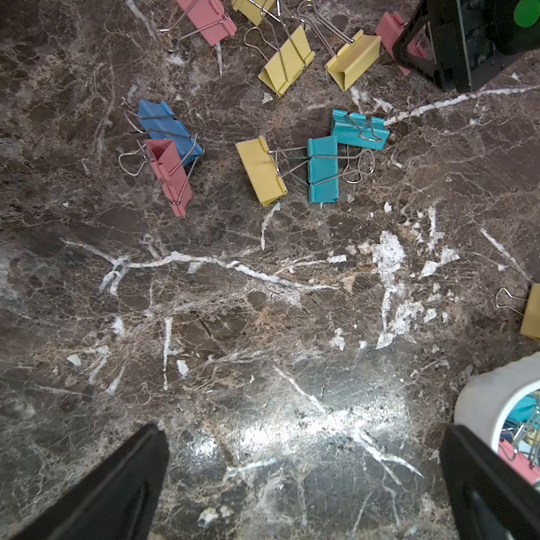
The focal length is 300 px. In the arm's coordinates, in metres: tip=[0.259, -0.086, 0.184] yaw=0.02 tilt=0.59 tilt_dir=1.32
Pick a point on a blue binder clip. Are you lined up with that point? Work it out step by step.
Blue binder clip: pixel (360, 130)
Spot straight below the gripper: (269, 350)
Gap right in the image ≈ 0.077 m
Gap up in the image ≈ 0.182 m
Image right, in the arm's axes = (cos(yaw), sin(yaw)) = (cos(0.02), sin(0.02)) = (1.000, 0.020)
Image up, in the arm's axes = (-sin(yaw), cos(yaw)) = (-0.020, 1.000)
Move = gap right × image right + gap up × image up = 0.077 × (1.000, 0.020) + 0.182 × (-0.020, 1.000) = (0.073, 0.184) m
Target = tip + move = (0.259, -0.086) + (0.073, 0.184) = (0.332, 0.098) m
Distance to move = √(0.073² + 0.184²) = 0.198 m
Lined up (within 0.02 m)? 0.198 ≥ 0.02, so no
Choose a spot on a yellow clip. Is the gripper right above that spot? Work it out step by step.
Yellow clip: pixel (258, 162)
Spot straight below the gripper: (269, 350)
Gap right in the image ≈ -0.013 m
Gap up in the image ≈ 0.149 m
Image right, in the arm's axes = (cos(yaw), sin(yaw)) = (cos(0.02), sin(0.02)) = (1.000, 0.020)
Image up, in the arm's axes = (-sin(yaw), cos(yaw)) = (-0.020, 1.000)
Move = gap right × image right + gap up × image up = -0.013 × (1.000, 0.020) + 0.149 × (-0.020, 1.000) = (-0.016, 0.149) m
Target = tip + move = (0.259, -0.086) + (-0.016, 0.149) = (0.243, 0.063) m
Distance to move = √((-0.016)² + 0.149²) = 0.150 m
Lined up (within 0.02 m)? 0.150 ≥ 0.02, so no
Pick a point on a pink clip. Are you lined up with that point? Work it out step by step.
Pink clip: pixel (210, 17)
Spot straight below the gripper: (269, 350)
Gap right in the image ≈ -0.053 m
Gap up in the image ≈ 0.256 m
Image right, in the arm's axes = (cos(yaw), sin(yaw)) = (cos(0.02), sin(0.02)) = (1.000, 0.020)
Image up, in the arm's axes = (-sin(yaw), cos(yaw)) = (-0.020, 1.000)
Move = gap right × image right + gap up × image up = -0.053 × (1.000, 0.020) + 0.256 × (-0.020, 1.000) = (-0.058, 0.255) m
Target = tip + move = (0.259, -0.086) + (-0.058, 0.255) = (0.201, 0.169) m
Distance to move = √((-0.058)² + 0.255²) = 0.262 m
Lined up (within 0.02 m)? 0.262 ≥ 0.02, so no
